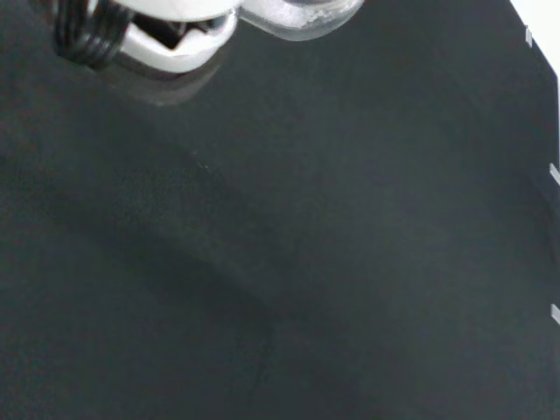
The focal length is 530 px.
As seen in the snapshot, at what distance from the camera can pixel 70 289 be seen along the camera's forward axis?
0.943 ft

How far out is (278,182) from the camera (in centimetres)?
42.2

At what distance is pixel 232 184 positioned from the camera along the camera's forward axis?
38.6 centimetres

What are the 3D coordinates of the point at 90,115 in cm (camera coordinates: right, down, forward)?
(-11.4, -5.7, 32.0)

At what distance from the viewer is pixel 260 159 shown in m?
0.41

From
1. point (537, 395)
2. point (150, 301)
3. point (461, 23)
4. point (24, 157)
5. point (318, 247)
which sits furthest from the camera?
point (461, 23)

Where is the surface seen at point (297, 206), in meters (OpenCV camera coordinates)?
(0.012, -0.003, 0.431)

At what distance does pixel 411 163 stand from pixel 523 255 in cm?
26.4

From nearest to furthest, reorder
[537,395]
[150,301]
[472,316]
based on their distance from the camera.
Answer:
[150,301], [472,316], [537,395]

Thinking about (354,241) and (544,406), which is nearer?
(354,241)

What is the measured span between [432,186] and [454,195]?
1.83 inches

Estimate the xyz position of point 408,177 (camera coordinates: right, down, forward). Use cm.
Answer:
(13.2, -3.6, 56.3)

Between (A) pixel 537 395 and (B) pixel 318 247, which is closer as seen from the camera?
(B) pixel 318 247

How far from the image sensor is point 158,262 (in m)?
0.33

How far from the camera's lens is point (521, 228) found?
0.74m

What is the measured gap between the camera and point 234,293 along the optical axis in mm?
364

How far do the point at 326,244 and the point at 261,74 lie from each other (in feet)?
0.49

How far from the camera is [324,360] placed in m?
0.41

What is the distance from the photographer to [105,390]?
0.29m

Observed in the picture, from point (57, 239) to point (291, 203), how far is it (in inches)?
7.46

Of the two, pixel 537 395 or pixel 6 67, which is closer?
pixel 6 67

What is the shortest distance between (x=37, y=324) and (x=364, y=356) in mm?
266

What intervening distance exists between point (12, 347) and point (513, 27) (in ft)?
3.06
